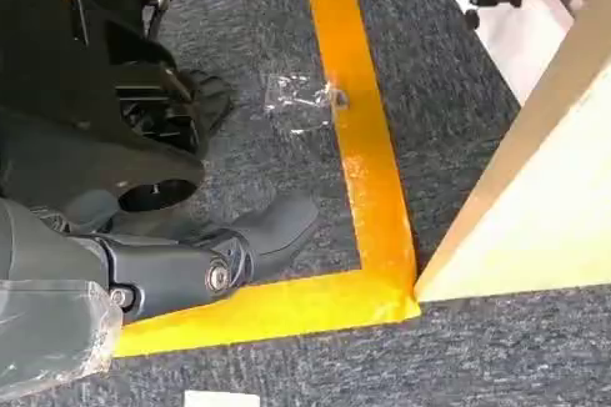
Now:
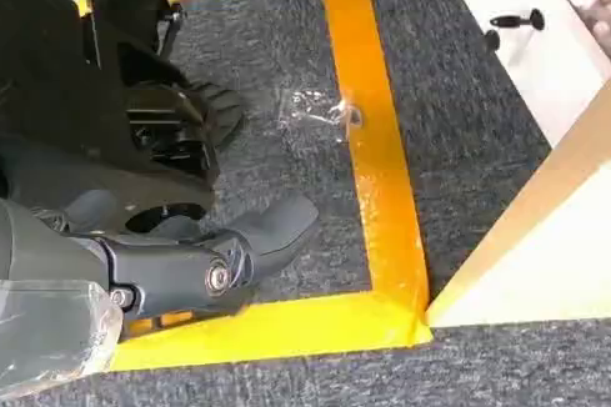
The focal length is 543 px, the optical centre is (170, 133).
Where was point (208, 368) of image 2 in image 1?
[202, 351]
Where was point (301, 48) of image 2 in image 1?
[286, 33]
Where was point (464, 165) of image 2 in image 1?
[447, 143]
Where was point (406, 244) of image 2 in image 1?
[394, 223]
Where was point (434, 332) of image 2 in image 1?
[422, 307]
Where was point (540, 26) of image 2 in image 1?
[518, 4]
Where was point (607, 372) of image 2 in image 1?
[589, 338]
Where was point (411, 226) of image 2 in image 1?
[398, 205]
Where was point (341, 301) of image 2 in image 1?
[332, 280]
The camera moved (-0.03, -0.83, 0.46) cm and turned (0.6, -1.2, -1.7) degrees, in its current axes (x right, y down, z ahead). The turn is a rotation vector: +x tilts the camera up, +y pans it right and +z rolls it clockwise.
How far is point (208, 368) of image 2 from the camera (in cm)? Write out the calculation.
In image 1: (202, 351)
Lens distortion: small
Without the rotation = (202, 351) rotated by (-0.6, 1.2, 1.7) degrees = (207, 359)
Parallax in y = 359 − 368 = -9 px, too small to triangulate
Estimated depth ≈ 56.8 cm
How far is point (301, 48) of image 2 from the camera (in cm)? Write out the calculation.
In image 1: (286, 33)
Lens distortion: small
Without the rotation = (286, 33) rotated by (-0.6, 1.2, 1.7) degrees = (301, 42)
Parallax in y = 42 − 48 = -6 px, too small to triangulate
Estimated depth ≈ 65.8 cm
